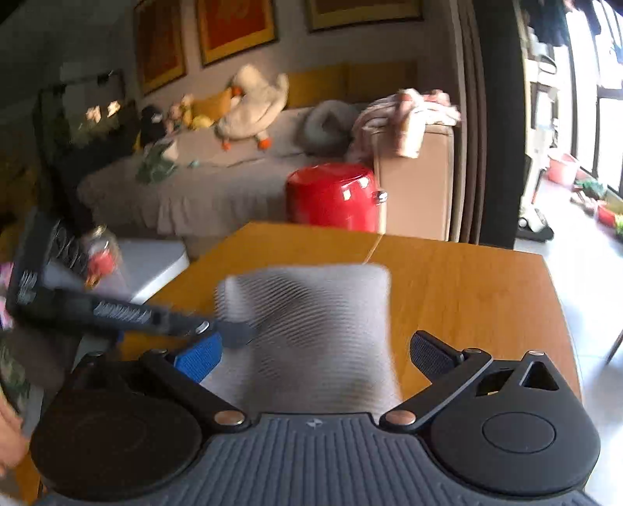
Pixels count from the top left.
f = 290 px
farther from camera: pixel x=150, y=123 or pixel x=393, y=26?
pixel x=150, y=123
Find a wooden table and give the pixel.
x=467, y=280
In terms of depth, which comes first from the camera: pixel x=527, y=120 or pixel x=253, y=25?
pixel x=527, y=120
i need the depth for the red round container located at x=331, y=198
0.69 metres
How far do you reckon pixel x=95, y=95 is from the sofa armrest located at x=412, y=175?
3.25 metres
